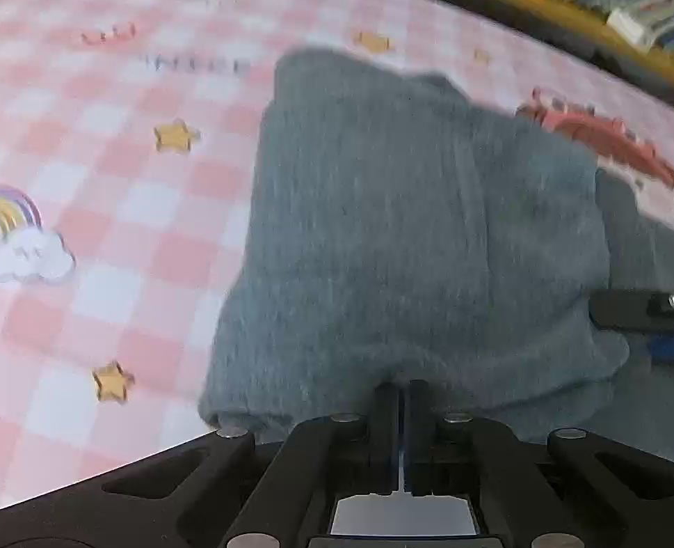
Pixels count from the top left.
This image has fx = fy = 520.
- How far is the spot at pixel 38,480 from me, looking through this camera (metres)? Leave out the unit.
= 0.151
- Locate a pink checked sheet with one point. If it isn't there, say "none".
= 59,122
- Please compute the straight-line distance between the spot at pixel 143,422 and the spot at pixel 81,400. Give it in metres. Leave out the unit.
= 0.026
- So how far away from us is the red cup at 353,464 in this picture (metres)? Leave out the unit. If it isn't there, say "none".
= none
